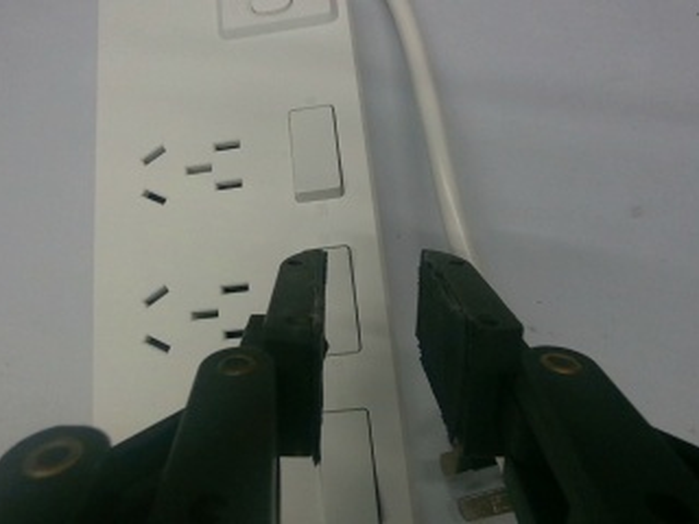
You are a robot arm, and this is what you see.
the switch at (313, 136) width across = 1.3 centimetres
